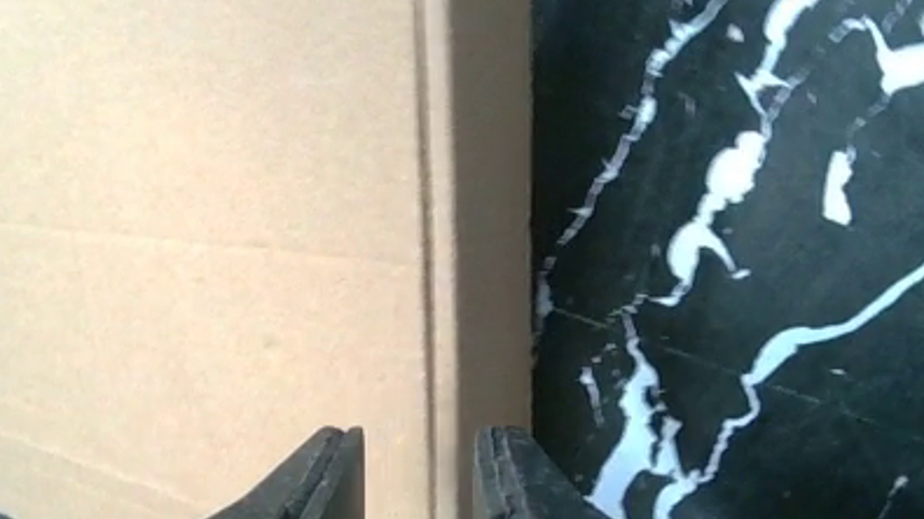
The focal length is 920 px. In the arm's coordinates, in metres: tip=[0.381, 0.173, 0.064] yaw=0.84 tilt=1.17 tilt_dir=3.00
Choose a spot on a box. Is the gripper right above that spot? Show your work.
Box: at (225, 108)
Spot straight below the gripper: (616, 426)
Gap right in the image ≈ -0.048 m
Gap up in the image ≈ 0.061 m
Image right, in the arm's axes = (cos(yaw), sin(yaw)) = (cos(0.84), sin(0.84)) = (0.667, 0.745)
Image up, in the arm's axes = (-sin(yaw), cos(yaw)) = (-0.745, 0.667)
Move = gap right · image right + gap up · image up = -0.048 · (0.667, 0.745) + 0.061 · (-0.745, 0.667) = (-0.077, 0.005) m
Target = tip + move = (0.381, 0.173) + (-0.077, 0.005) = (0.304, 0.178) m
Distance to move = √((-0.077)² + 0.005²) = 0.077 m
Lined up (within 0.02 m)? 0.077 ≥ 0.02, so no
